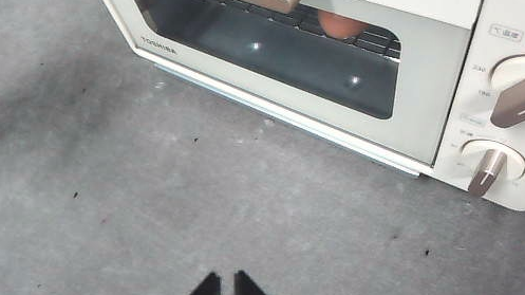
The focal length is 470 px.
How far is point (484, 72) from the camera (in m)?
0.238
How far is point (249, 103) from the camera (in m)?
0.426
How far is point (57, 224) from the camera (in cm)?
43.4
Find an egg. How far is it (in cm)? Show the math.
Location: (340, 23)
Endpoints: (319, 21), (359, 33)
Apparent size = √((359 − 319)² + (33 − 21)²) = 42 px
Actual size ≈ 2.5 cm
Depth = focal length × actual size / apparent size = 470 × 2.5 / 42 = 28.0 cm
